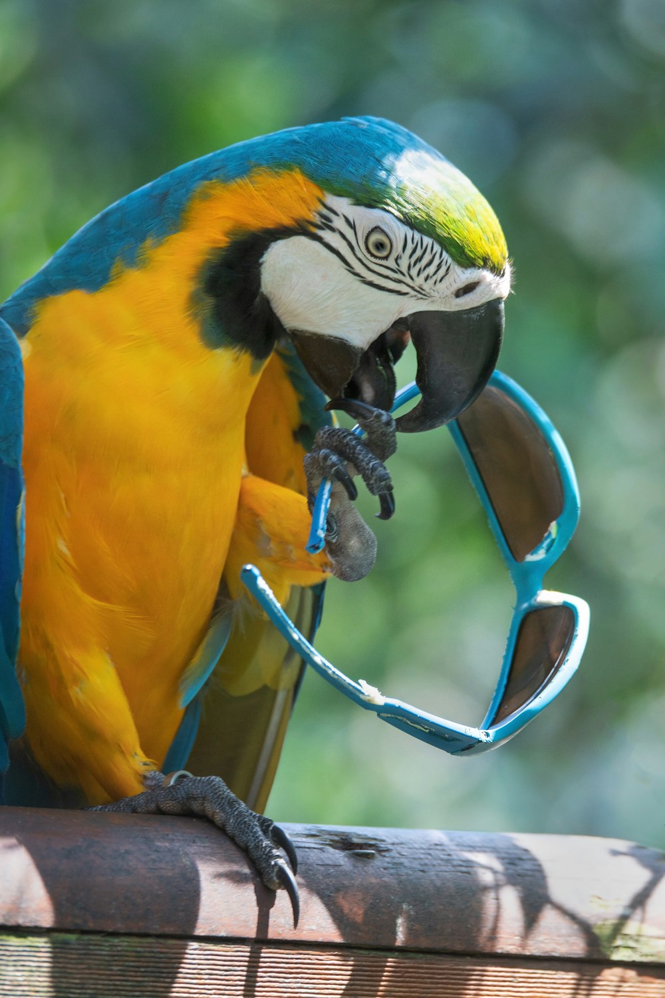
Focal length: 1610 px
d(the sunglasses lens @ (513, 468), the sunglasses @ (525, 548)) (mm): 35
the sunglasses lens @ (513, 468) depth estimate (mm): 605
measured depth of the spot at pixel (340, 519) (mm): 611
the sunglasses @ (525, 548) distance to camera (mm): 586
viewer distance to the spot at pixel (100, 233) (mm): 618
viewer distance to the spot at pixel (40, 458) (mm): 594
